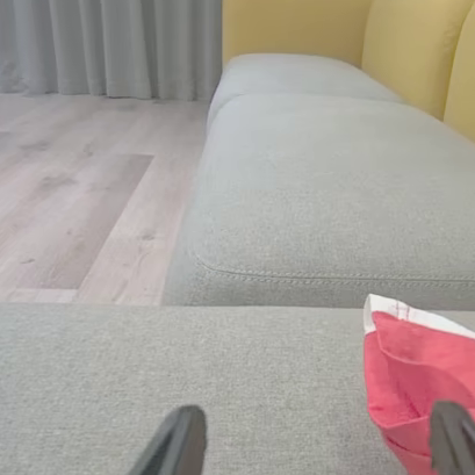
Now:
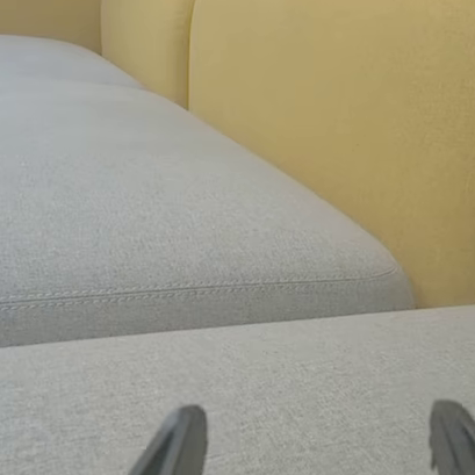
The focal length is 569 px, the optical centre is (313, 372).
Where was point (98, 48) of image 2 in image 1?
[359, 63]
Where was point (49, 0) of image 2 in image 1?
[321, 20]
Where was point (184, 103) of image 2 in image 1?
[440, 117]
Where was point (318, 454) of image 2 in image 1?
out of view
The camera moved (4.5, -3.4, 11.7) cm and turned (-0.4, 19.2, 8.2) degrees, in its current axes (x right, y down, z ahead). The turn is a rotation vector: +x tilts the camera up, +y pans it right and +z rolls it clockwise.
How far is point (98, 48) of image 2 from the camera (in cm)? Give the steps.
In image 1: (359, 63)
Lens distortion: too large to triangulate
Depth by eye: about 229.4 cm
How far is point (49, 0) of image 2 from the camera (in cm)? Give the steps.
In image 1: (321, 20)
Lens distortion: too large to triangulate
Depth by eye: about 217.7 cm
